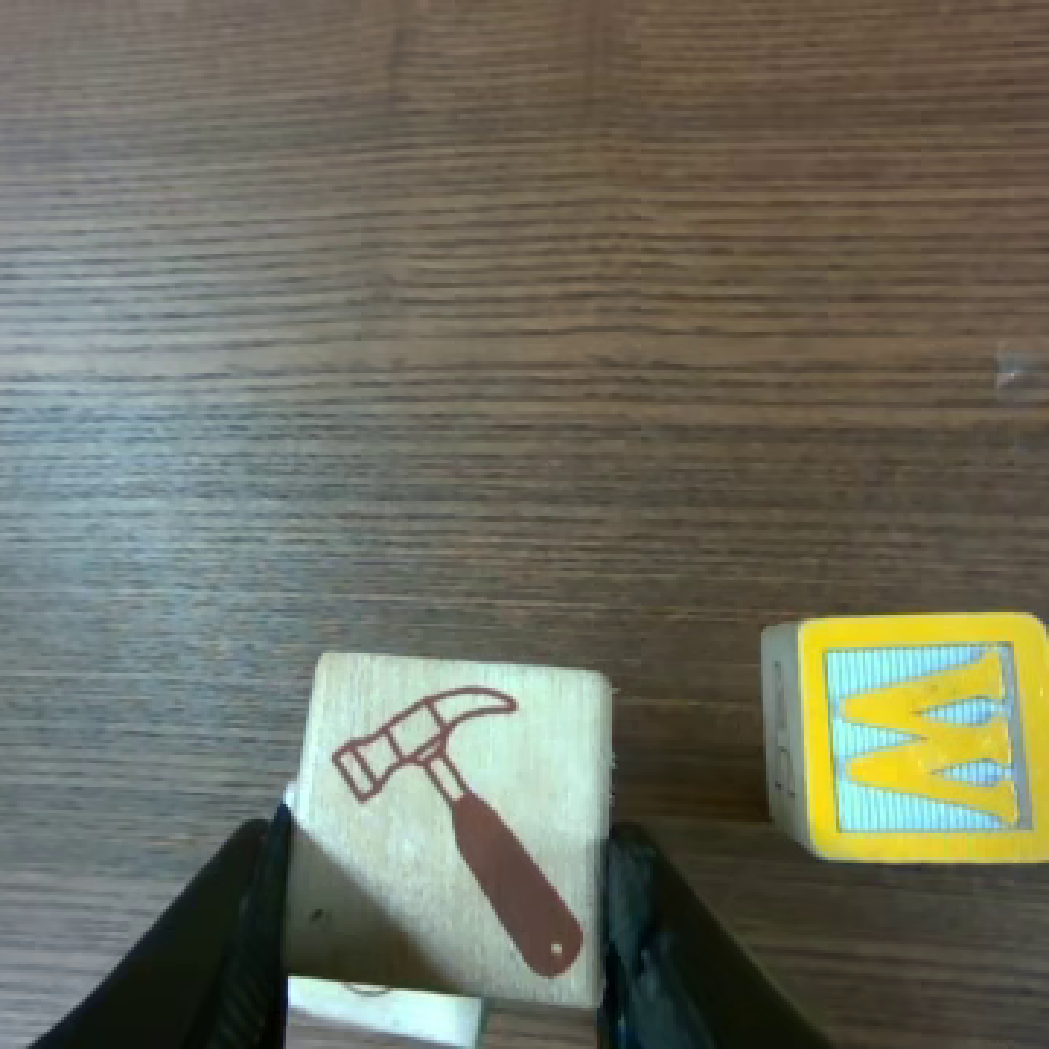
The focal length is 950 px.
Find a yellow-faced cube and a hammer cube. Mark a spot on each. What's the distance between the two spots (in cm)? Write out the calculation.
Yellow-faced cube: at (910, 697), depth ≈ 11.8 cm
Hammer cube: at (450, 791), depth ≈ 8.9 cm
Difference in the image plane ≈ 5.8 cm
Depth difference = 11.8 − 8.9 = 2.9 cm
Straight-line distance = √(difference in the image plane² + depth difference²) = √(5.8² + 2.9²) = 6.5 cm
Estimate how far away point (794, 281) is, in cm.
16.0
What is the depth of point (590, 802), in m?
0.089
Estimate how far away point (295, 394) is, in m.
0.173
